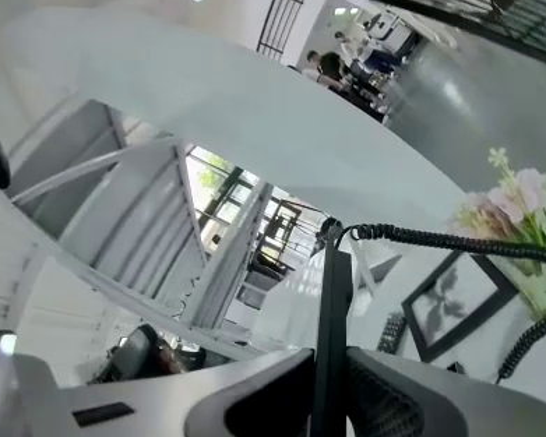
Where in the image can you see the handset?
[333,310]

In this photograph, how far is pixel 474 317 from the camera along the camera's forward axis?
0.150 metres

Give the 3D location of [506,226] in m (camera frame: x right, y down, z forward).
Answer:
(0.217, 0.000, 0.122)

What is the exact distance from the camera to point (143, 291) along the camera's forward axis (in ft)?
3.581

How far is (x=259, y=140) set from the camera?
545 mm

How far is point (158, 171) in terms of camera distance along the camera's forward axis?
893 millimetres

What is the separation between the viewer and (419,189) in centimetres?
47.3

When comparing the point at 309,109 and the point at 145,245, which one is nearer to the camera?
the point at 309,109

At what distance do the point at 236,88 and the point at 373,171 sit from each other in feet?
1.258

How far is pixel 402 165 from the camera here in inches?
19.26

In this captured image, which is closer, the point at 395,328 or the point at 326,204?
the point at 395,328

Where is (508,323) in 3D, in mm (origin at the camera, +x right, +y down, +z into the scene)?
(233, 104, 109)

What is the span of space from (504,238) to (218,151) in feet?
2.146

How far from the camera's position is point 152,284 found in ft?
3.900

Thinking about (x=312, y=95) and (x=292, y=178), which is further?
(x=292, y=178)

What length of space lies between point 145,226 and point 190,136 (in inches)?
21.65

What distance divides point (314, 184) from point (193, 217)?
108.0cm

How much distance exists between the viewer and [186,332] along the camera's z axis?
44.5 cm
